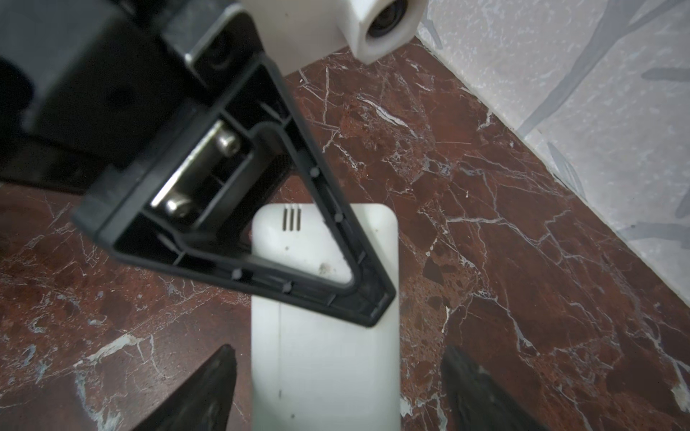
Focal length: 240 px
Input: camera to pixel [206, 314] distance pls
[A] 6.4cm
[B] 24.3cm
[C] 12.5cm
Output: B
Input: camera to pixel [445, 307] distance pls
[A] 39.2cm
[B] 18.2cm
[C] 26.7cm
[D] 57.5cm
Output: C
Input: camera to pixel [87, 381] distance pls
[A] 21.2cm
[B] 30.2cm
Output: A
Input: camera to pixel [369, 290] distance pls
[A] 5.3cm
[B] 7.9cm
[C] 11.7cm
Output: B
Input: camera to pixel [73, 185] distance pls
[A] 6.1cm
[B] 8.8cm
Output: A
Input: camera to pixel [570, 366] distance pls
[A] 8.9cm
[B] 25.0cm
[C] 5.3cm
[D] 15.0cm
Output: B
